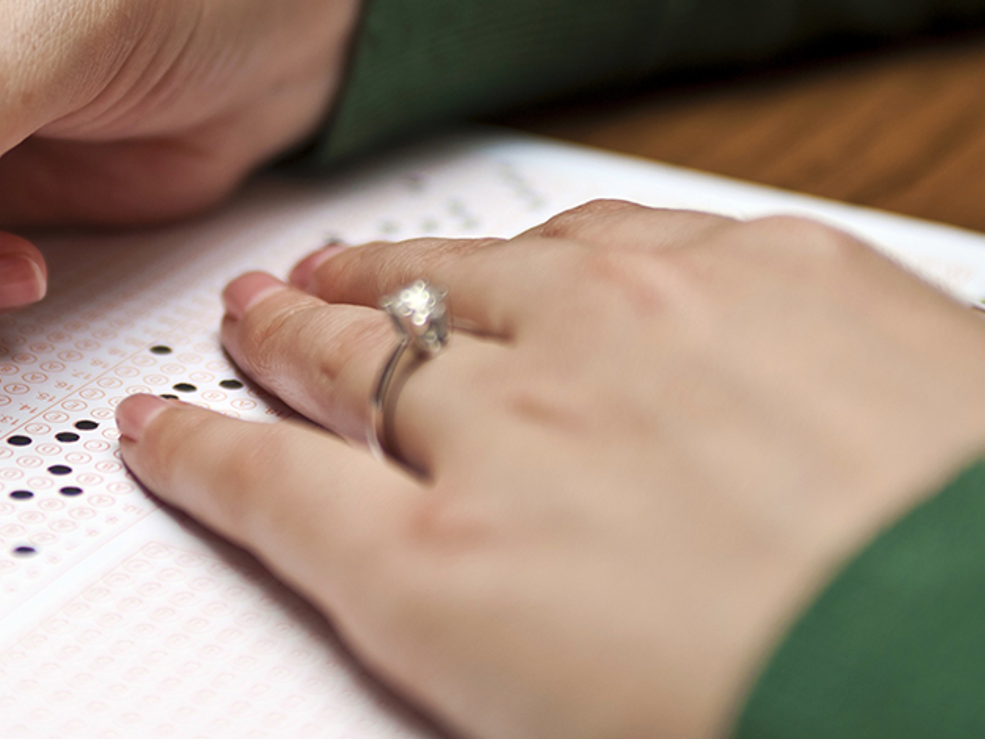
**Question:** What distance separates the silver ring seen at (410, 349) from the camera (cm)?
**Answer:** 33.5 cm

**Question:** Does the camera see point (820, 285) at a greater distance than point (963, 147)?
**Answer:** no

**Question:** Tell me the distance between point (808, 521) and the silver ring seen at (410, 349). [cm]
**Answer:** 6.1 cm

